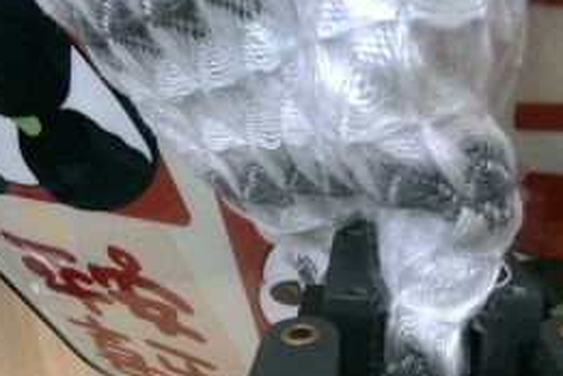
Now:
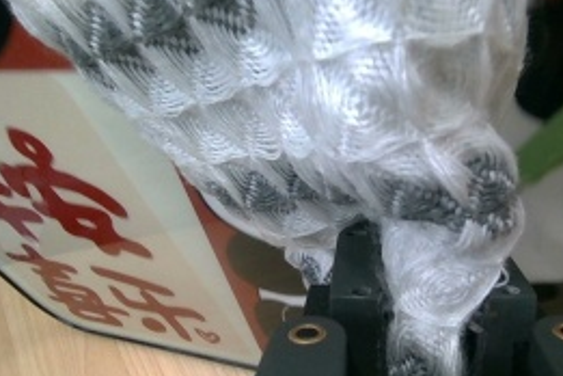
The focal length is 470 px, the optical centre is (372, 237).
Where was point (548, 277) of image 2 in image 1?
out of view
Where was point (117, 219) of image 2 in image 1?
[182, 312]
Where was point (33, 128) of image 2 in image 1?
[130, 248]
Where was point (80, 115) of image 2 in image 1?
[175, 248]
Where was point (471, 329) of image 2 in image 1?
moved
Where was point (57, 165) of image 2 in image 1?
[142, 272]
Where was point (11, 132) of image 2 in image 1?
[110, 247]
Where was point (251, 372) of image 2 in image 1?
out of view
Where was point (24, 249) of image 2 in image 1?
[86, 318]
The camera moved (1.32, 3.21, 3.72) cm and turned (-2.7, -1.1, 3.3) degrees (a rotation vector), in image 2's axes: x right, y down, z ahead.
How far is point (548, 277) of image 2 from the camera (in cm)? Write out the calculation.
Match in image 1: out of view, so can't triangulate
Depth ~ 11.5 cm
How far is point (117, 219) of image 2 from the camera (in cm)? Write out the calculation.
Match in image 1: (182, 312)
Lens distortion: small
Without the rotation = (182, 312) rotated by (2.7, 1.1, -3.3) degrees = (198, 299)
Parallax in x = 198 - 117 = 81 px
Pixels from centre = 198 - 372 = -174 px
Depth = (focal length * move right - pixels from centre * move ahead) / parallax = (470 * 1.32 - (-174) * 3.72) / 81 = (620.4 - (-647.28)) / 81 = 1267.68 / 81 = 15.7 cm
